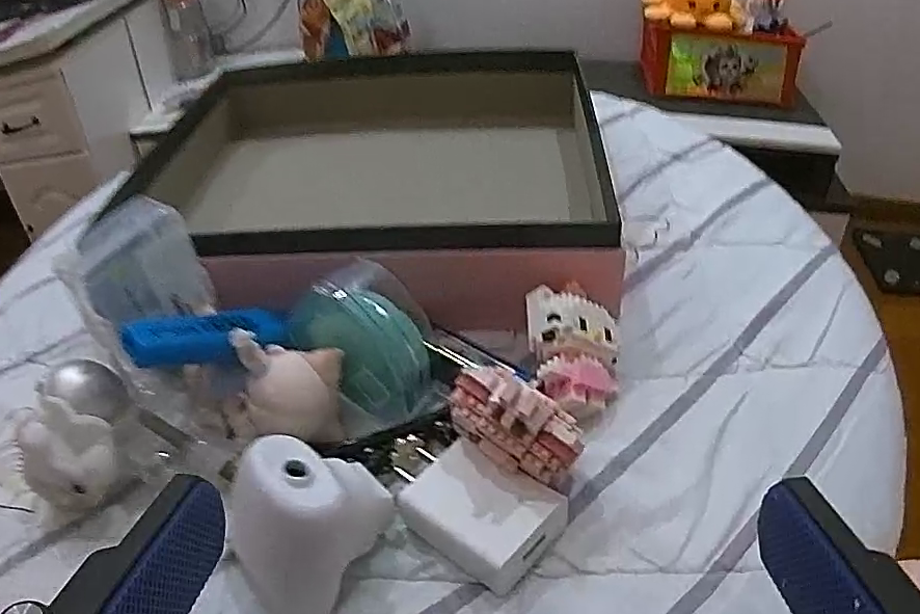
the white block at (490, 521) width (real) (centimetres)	5
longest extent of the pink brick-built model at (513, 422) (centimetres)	5
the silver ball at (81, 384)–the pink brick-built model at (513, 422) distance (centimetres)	18
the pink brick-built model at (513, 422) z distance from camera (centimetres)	21
